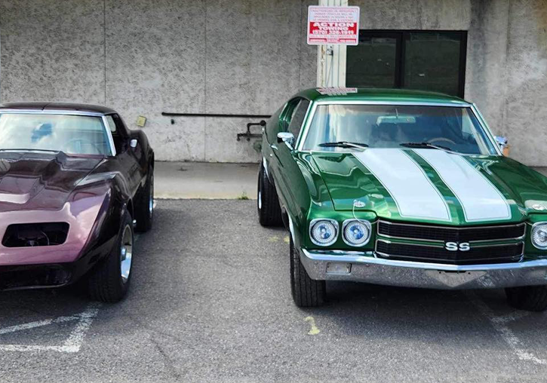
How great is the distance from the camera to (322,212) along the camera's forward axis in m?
5.20

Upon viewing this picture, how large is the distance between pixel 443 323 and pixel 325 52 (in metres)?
5.47

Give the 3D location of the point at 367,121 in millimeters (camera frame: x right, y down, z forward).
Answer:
(753, -564, 6708)

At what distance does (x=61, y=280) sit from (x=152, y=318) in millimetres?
715

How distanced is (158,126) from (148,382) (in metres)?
9.02

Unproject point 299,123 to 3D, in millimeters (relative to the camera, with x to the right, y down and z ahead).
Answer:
(225, -585, 7162)

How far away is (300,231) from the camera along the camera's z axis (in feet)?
17.3

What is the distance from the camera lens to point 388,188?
5411mm

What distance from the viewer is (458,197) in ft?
17.4

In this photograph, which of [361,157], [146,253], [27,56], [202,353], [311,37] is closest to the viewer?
[202,353]

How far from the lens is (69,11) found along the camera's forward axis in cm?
1271

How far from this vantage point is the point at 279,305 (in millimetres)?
5896

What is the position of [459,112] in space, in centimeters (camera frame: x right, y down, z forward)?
(151, -64, 686)

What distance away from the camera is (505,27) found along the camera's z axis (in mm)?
13024

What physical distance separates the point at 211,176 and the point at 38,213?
261 inches

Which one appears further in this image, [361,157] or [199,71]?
[199,71]

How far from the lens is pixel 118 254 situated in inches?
220

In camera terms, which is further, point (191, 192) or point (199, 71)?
point (199, 71)

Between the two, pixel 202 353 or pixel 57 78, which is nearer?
pixel 202 353

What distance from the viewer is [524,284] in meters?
5.25

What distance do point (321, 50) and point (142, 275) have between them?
4.80 metres

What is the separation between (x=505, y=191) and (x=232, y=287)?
7.03 ft

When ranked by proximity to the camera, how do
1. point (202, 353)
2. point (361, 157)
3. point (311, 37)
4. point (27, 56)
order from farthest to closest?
point (27, 56) > point (311, 37) > point (361, 157) > point (202, 353)
